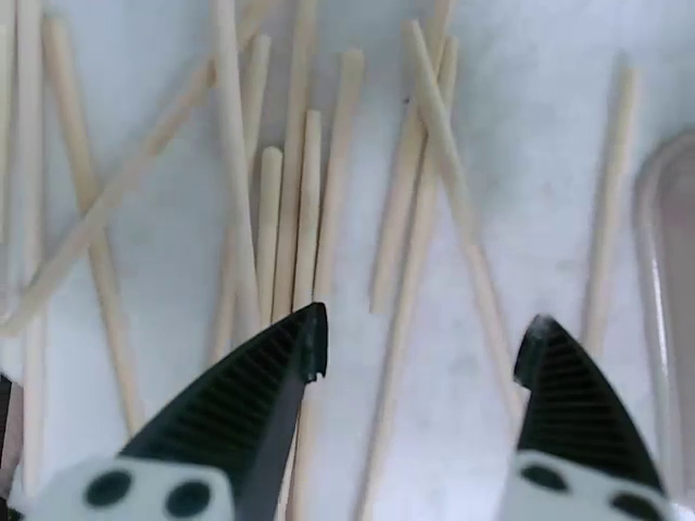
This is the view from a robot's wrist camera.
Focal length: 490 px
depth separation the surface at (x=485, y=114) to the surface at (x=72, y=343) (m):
0.026
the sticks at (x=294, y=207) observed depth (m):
0.147
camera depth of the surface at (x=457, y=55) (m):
0.138
